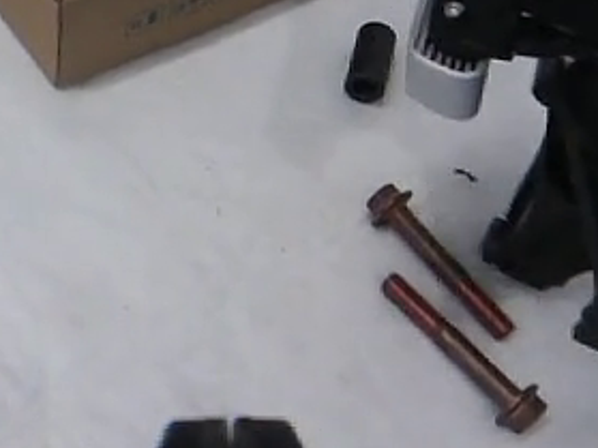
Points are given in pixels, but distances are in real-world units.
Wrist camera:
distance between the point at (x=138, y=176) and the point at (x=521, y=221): 6 inches.
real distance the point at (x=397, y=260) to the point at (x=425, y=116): 3 inches.
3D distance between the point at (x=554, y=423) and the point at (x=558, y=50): 6 inches.
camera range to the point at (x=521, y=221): 15 inches.
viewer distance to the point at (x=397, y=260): 17 inches.
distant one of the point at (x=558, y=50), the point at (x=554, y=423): The point at (x=554, y=423).
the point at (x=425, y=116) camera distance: 18 inches.
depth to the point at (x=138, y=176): 16 inches.
